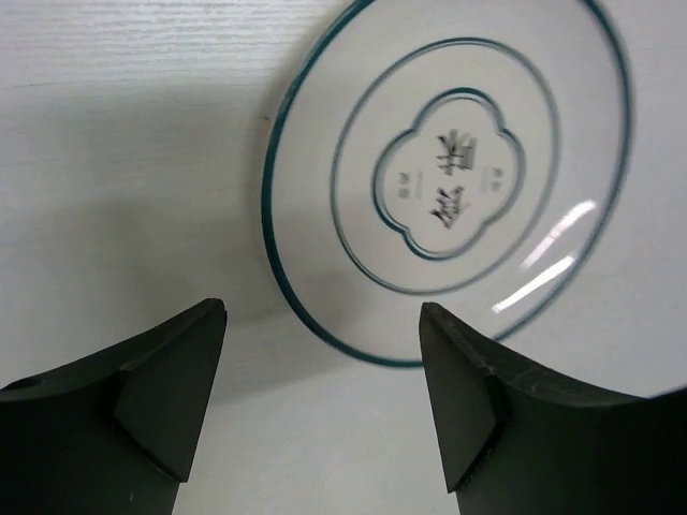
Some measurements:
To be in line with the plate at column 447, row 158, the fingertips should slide six centimetres right.
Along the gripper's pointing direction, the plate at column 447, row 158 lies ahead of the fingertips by eight centimetres.
